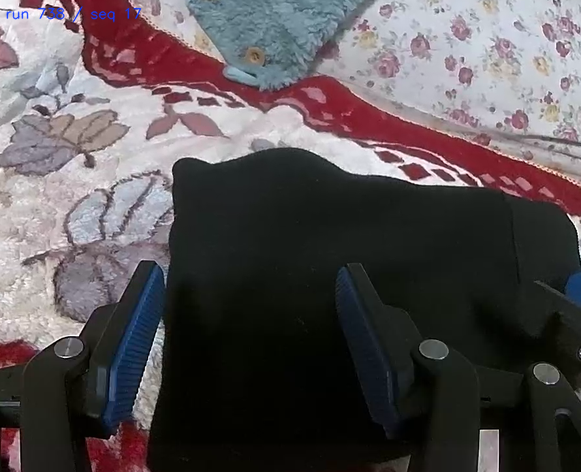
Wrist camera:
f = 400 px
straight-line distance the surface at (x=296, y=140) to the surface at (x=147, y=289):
0.267 m
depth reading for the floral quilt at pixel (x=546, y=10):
0.400 m
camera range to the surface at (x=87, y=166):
0.282 m
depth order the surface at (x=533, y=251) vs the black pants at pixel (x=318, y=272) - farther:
The surface at (x=533, y=251)
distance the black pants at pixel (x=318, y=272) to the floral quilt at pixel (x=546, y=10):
0.512 m
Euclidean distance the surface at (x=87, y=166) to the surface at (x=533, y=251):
0.316 m
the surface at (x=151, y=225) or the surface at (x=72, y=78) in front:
The surface at (x=151, y=225)
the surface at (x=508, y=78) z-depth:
0.426 m
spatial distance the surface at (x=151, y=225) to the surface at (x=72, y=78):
0.278 m
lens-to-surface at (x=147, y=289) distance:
0.105 m
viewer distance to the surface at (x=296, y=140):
0.349 m
